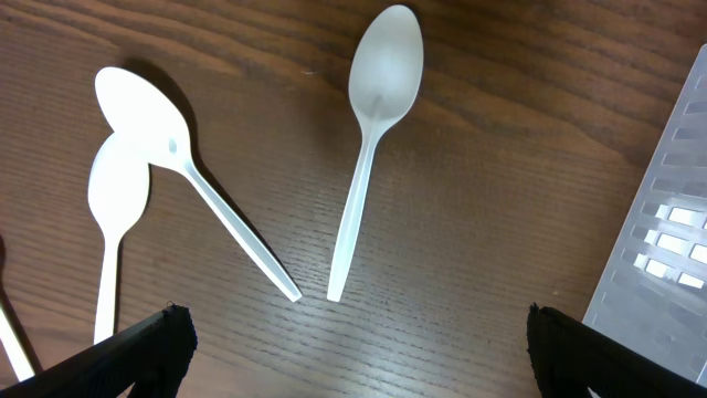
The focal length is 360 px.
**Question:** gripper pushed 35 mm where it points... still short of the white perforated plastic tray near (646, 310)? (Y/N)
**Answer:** Y

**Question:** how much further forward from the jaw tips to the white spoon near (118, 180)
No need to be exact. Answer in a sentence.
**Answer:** In the pointing direction, the distance still to close between the jaws and the white spoon near (118, 180) is 13 cm.

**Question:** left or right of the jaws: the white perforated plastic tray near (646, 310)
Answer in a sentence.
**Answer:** Relative to the end effector, the white perforated plastic tray near (646, 310) falls on the right.

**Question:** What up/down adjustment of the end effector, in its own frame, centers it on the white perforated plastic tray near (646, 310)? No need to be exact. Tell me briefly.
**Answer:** It's 5 cm down in the gripper's frame.

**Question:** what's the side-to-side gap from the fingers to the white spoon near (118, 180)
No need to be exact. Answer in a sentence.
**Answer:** Measured left/right from the fingertips, the white spoon near (118, 180) sits 14 cm left.

